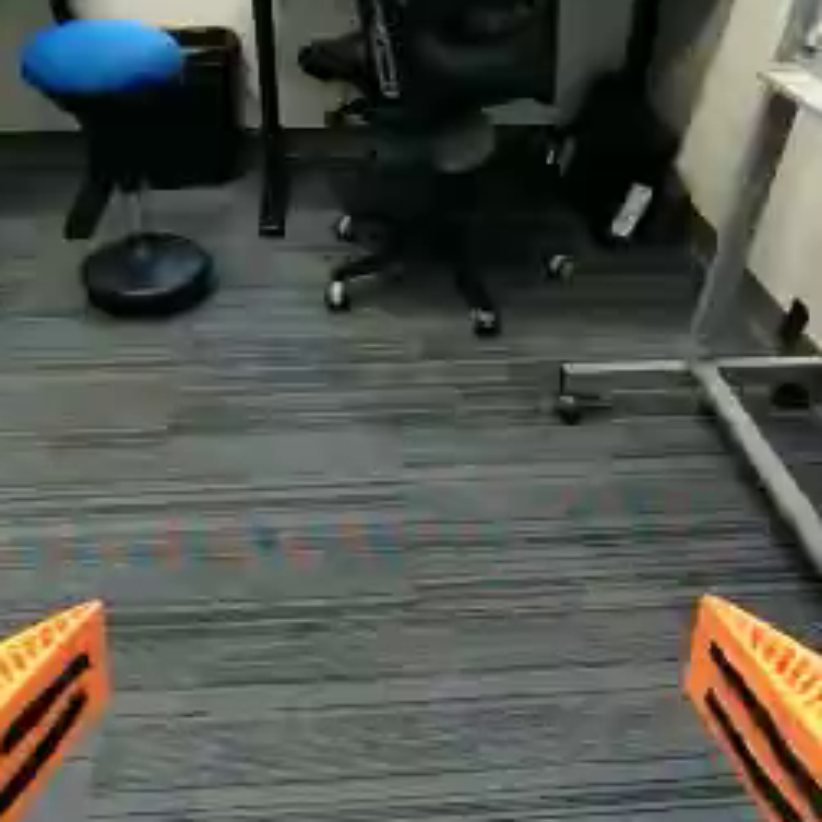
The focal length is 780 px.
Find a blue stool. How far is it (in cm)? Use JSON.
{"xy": [106, 70], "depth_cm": 150.9}
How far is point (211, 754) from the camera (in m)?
1.058
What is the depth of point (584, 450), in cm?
154.0
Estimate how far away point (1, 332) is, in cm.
184.9
